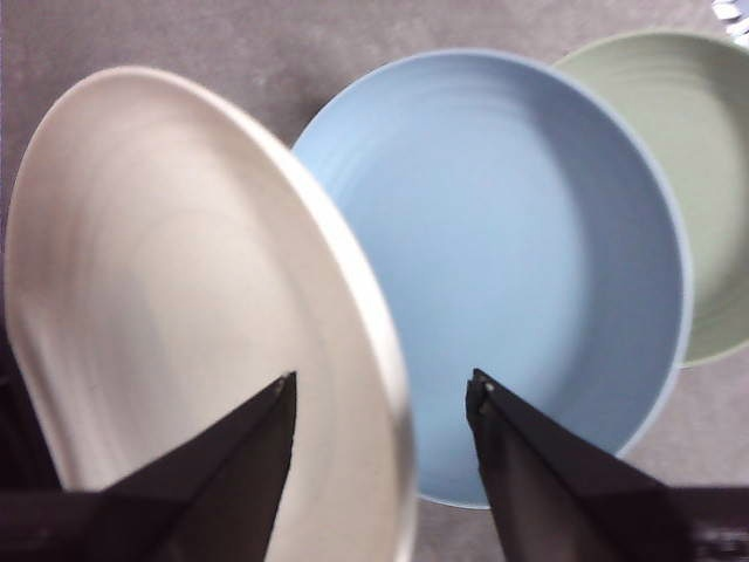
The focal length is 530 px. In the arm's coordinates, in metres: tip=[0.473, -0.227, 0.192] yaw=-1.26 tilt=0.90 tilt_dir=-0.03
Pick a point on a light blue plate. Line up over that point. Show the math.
Light blue plate: at (516, 223)
Spot straight below the gripper: (383, 389)
Error right in the image ≈ 0.082 m
Error up in the image ≈ 0.095 m
Image right, in the arm's axes = (cos(yaw), sin(yaw)) = (cos(-1.26), sin(-1.26)) = (0.306, -0.952)
Image up, in the arm's axes = (-sin(yaw), cos(yaw)) = (0.952, 0.306)
Move = error right · image right + error up · image up = 0.082 · (0.306, -0.952) + 0.095 · (0.952, 0.306) = (0.116, -0.049) m
Goal = tip + move = (0.473, -0.227) + (0.116, -0.049) = (0.589, -0.276) m
Distance to move = √(0.116² + (-0.049)²) = 0.126 m
Lined up before the move (within 0.02 m)? 0.126 ≥ 0.02, so no
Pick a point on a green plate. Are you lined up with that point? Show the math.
Green plate: at (677, 84)
Spot straight below the gripper: (383, 389)
Error right in the image ≈ 0.196 m
Error up in the image ≈ 0.207 m
Image right, in the arm's axes = (cos(yaw), sin(yaw)) = (cos(-1.26), sin(-1.26)) = (0.306, -0.952)
Image up, in the arm's axes = (-sin(yaw), cos(yaw)) = (0.952, 0.306)
Move = error right · image right + error up · image up = 0.196 · (0.306, -0.952) + 0.207 · (0.952, 0.306) = (0.257, -0.123) m
Goal = tip + move = (0.473, -0.227) + (0.257, -0.123) = (0.730, -0.350) m
Distance to move = √(0.257² + (-0.123)²) = 0.285 m
Lined up (within 0.02 m)? 0.285 ≥ 0.02, so no
